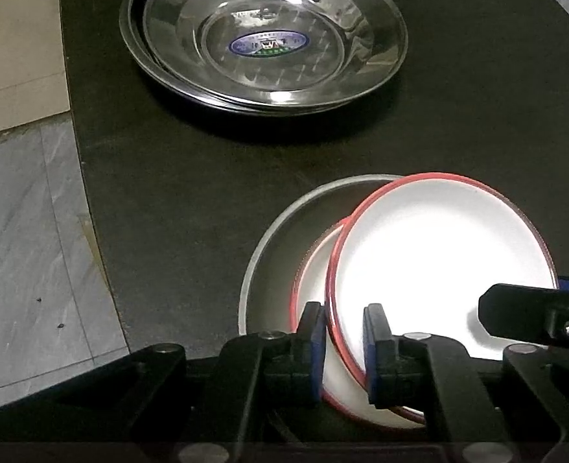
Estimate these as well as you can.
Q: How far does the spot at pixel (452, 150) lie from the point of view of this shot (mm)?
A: about 288 millimeters
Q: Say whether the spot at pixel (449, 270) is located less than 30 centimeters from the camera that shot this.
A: yes
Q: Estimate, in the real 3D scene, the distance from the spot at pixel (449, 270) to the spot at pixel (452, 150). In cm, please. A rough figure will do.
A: about 14 centimeters
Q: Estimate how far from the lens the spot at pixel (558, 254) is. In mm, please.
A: about 266 millimeters
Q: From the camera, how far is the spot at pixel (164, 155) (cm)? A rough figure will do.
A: about 25 centimeters
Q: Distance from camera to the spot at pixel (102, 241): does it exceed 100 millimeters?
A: yes
